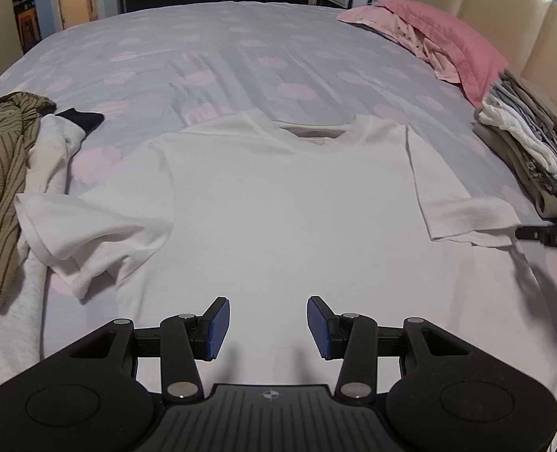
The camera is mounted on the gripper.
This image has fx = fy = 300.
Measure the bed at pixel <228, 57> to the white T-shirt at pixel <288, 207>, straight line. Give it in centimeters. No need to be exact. 46 cm
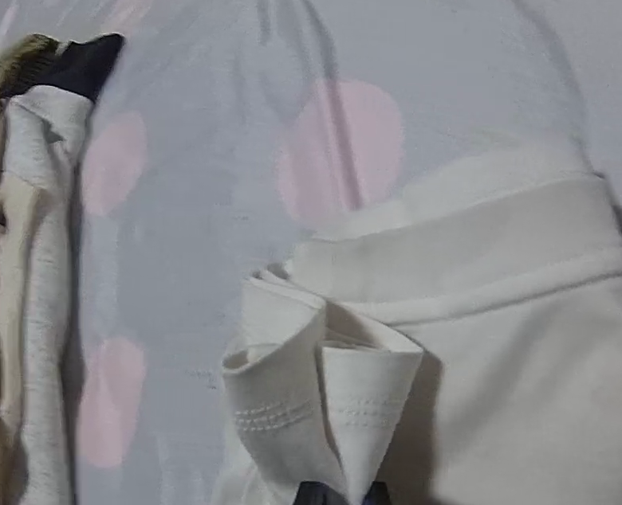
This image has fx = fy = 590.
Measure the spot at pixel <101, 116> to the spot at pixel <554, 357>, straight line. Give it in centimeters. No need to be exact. 35 cm
